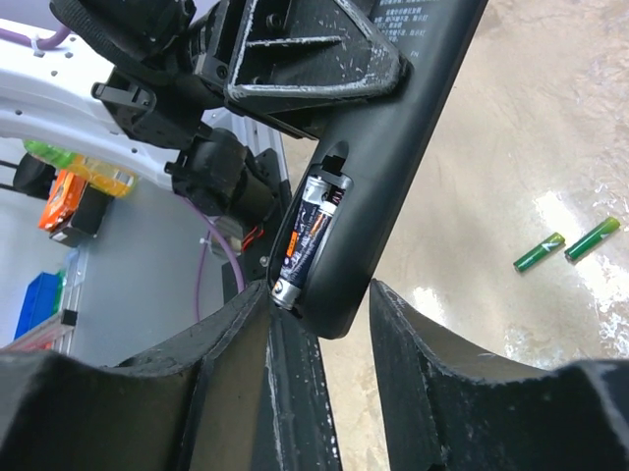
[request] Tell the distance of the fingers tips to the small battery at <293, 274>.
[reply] 12 mm.
